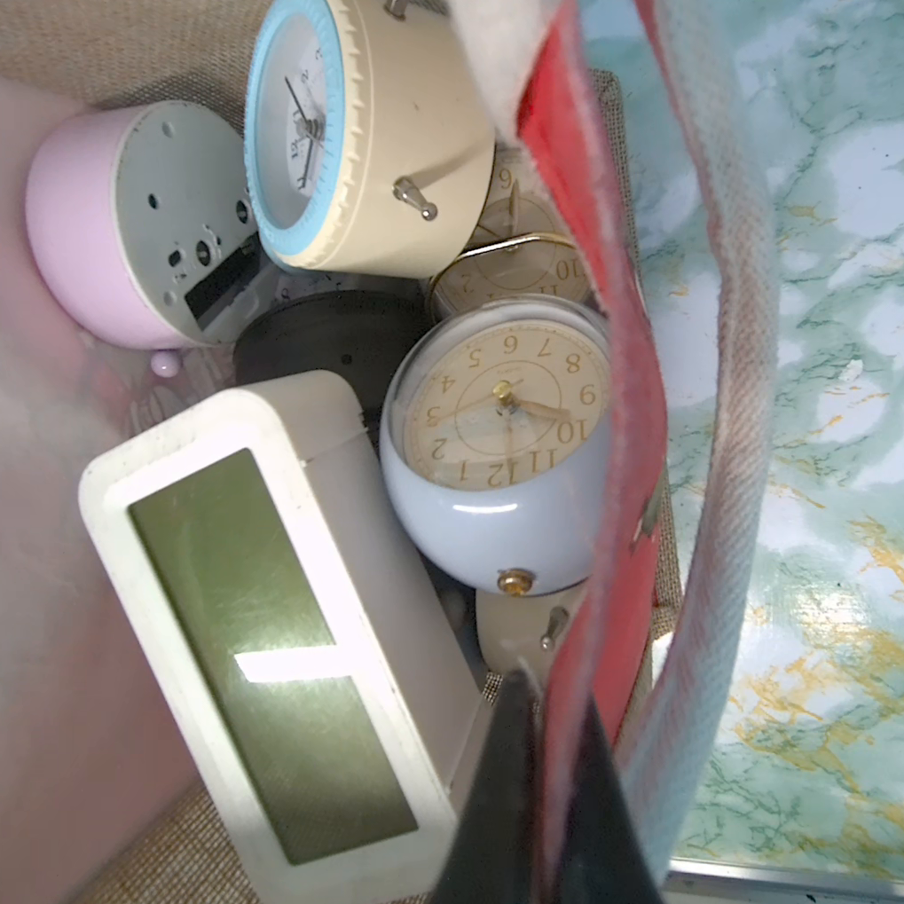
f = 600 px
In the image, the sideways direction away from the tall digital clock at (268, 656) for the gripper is right.
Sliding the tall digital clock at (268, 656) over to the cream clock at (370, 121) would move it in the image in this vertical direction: up.
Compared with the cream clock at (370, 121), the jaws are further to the right in the image.
